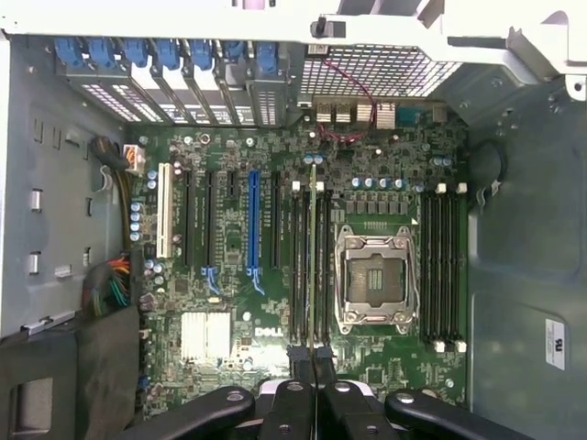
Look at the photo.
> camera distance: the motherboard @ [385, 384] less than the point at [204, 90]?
no
